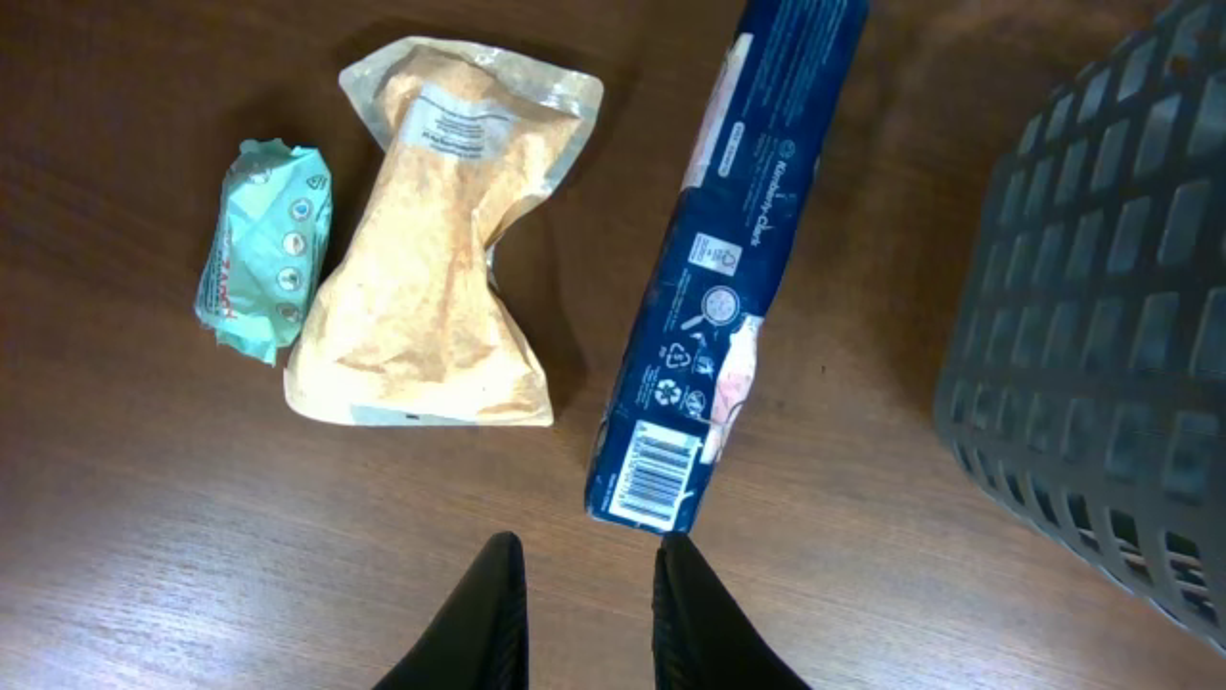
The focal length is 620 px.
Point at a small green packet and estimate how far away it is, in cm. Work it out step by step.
Position in the image: (269, 250)
Opposite edges: (242, 353), (290, 146)
Apparent size = √((290 − 242)² + (353 − 146)²) = 212 px
Real size ≈ 11.1 cm
Distance = focal length × real size ÷ apparent size = 620 × 11.1 ÷ 212 = 32.5 cm
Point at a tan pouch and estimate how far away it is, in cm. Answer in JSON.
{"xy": [431, 250], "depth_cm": 33.0}
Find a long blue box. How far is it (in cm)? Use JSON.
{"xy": [719, 288], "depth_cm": 28.2}
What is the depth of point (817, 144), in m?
0.29
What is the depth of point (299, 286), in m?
0.33
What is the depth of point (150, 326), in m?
0.36
